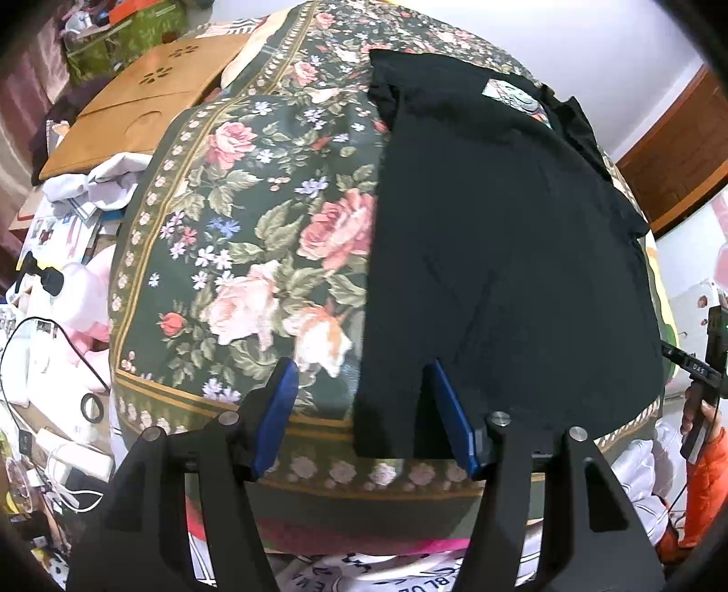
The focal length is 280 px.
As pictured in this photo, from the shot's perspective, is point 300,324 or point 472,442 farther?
point 300,324

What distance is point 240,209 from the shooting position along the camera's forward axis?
0.192m

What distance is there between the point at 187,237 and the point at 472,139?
0.741 ft

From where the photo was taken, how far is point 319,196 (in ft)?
0.617

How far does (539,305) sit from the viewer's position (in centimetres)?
13.0

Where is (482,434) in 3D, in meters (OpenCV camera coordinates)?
(0.033, 0.040, 0.068)

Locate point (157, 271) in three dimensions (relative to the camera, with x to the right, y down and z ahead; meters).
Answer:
(-0.150, -0.016, 0.161)

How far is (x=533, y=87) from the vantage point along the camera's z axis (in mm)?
294

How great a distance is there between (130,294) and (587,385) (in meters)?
0.302

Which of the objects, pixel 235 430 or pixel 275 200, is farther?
pixel 275 200

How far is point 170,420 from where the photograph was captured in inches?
4.53

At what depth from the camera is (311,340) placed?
0.127m

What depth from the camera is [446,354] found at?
11.9 cm

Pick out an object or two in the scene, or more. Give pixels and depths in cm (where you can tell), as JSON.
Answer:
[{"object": "black T-shirt", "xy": [501, 237], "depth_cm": 14.6}, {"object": "wooden board", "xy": [146, 100]}, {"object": "floral bedspread", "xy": [255, 255], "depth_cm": 17.3}, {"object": "orange sleeve", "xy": [705, 456]}]

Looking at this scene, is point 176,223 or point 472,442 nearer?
point 472,442

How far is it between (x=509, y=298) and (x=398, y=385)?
7.2 cm

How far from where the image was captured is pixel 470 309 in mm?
128

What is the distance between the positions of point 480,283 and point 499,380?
0.162 ft
